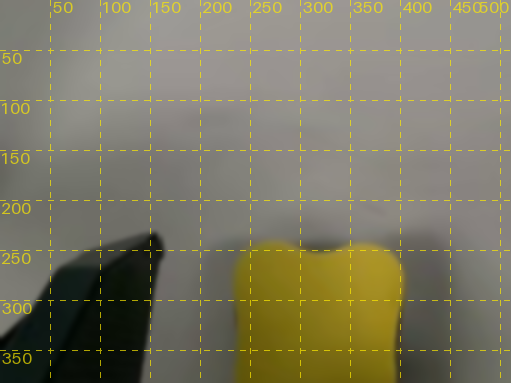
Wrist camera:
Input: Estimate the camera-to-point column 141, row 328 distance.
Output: 9.1 cm.
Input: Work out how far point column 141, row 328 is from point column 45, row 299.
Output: 2.2 cm.
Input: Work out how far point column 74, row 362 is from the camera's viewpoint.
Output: 6.7 cm.
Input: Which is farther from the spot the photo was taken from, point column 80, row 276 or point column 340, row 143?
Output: Point column 340, row 143.
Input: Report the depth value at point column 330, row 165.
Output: 14.2 cm.
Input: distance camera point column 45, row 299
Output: 7.2 cm.
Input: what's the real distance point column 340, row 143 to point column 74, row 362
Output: 9.4 cm.
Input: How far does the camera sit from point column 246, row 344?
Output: 10.9 cm.
